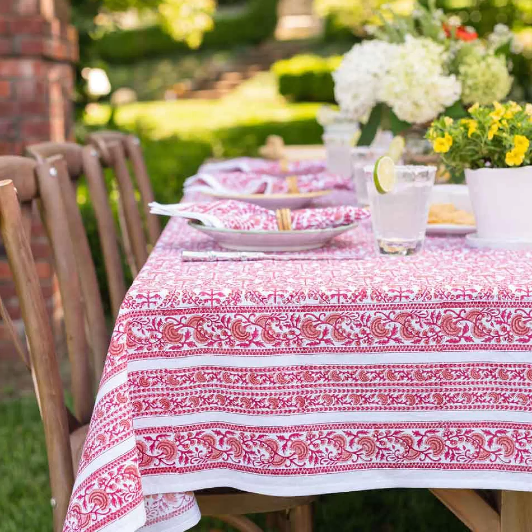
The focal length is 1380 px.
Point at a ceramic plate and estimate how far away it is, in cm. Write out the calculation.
Position in the image: (271, 239)
Endpoints: (188, 223), (356, 226)
Size in pixels = sqrt((356 - 188)**2 + (226 - 223)**2) = 168 px
Actual size ~ 24.3 cm
Depth = focal length * actual size / size in pixels = 1380 * 24.3 / 168 = 199.6 cm
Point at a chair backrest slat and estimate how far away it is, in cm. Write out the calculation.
Position in the image: (67, 288)
Endpoints: (46, 162), (87, 422)
Size in pixels = sqrt((87 - 46)**2 + (422 - 162)**2) = 263 px
Actual size ~ 41.3 cm
Depth = focal length * actual size / size in pixels = 1380 * 41.3 / 263 = 216.7 cm
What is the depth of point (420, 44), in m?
2.537
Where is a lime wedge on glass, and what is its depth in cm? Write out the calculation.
Position in the image: (384, 174)
Endpoints: (384, 193), (385, 155)
Size in pixels = sqrt((385 - 384)**2 + (193 - 155)**2) = 38 px
Actual size ~ 5.4 cm
Depth = focal length * actual size / size in pixels = 1380 * 5.4 / 38 = 196.1 cm
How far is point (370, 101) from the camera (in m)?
2.629
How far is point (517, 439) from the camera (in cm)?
172.2
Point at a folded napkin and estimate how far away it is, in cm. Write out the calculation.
Position in the image: (259, 215)
Endpoints: (151, 210), (367, 217)
Size in pixels = sqrt((367 - 151)**2 + (217 - 210)**2) = 216 px
Actual size ~ 32.3 cm
Depth = focal length * actual size / size in pixels = 1380 * 32.3 / 216 = 206.4 cm
